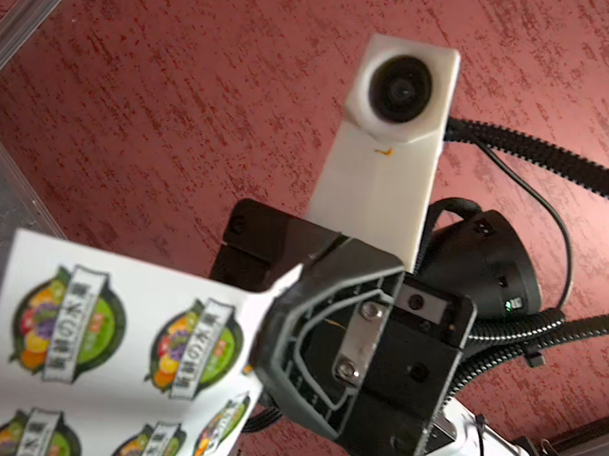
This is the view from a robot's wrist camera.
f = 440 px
For the point at column 70, row 226 and the point at column 459, row 265, whose distance to the camera is larger? Reply in plain English.
Of the point at column 70, row 226 and the point at column 459, row 265, the one farther from the camera is the point at column 70, row 226.
What depth would a depth sensor at the camera report for the point at column 254, row 58? Reply in plain English.
The camera is separated from the point at column 254, row 58 by 660 millimetres.
need distance the point at column 598, row 422 to the point at column 70, row 226
Reply in plain English.
Going straight from the point at column 598, row 422 to the point at column 70, row 226 covers 922 millimetres.
Depth-wise, the point at column 266, row 79 or the point at column 267, row 357: which comes first? Reply in plain English.
In the depth comparison of the point at column 266, row 79 and the point at column 267, row 357, the closer one is the point at column 267, row 357.
Need depth of the point at column 598, row 422 from the camera. Reply in plain English.
The camera sees the point at column 598, row 422 at a depth of 764 millimetres.
How far is the point at column 34, row 73 from the point at column 267, row 357? Reply in plain English.
From the point at column 34, row 73 to the point at column 267, row 357 it is 785 millimetres.
